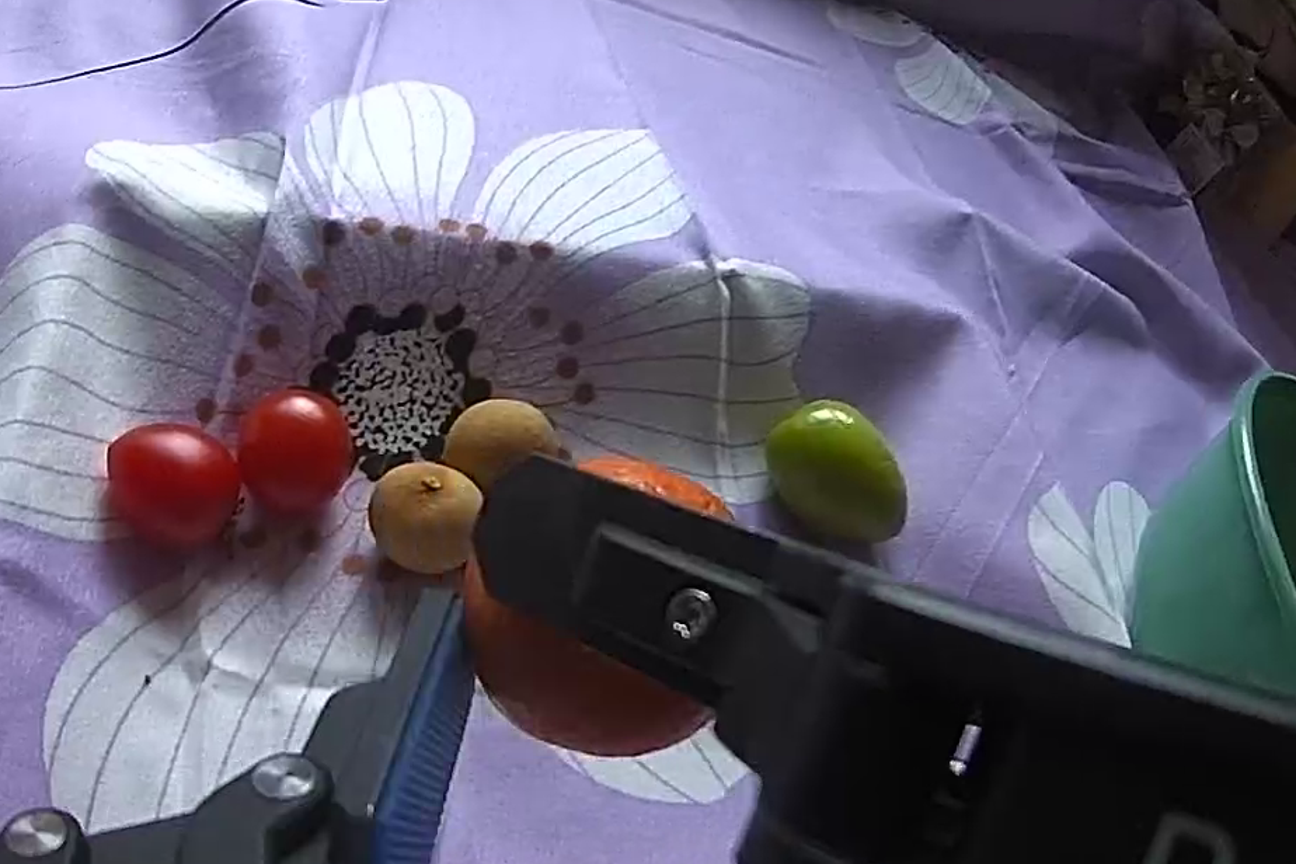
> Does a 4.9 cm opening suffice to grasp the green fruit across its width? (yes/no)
yes
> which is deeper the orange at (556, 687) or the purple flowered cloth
the purple flowered cloth
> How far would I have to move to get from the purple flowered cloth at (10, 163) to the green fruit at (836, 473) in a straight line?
approx. 24.6 cm
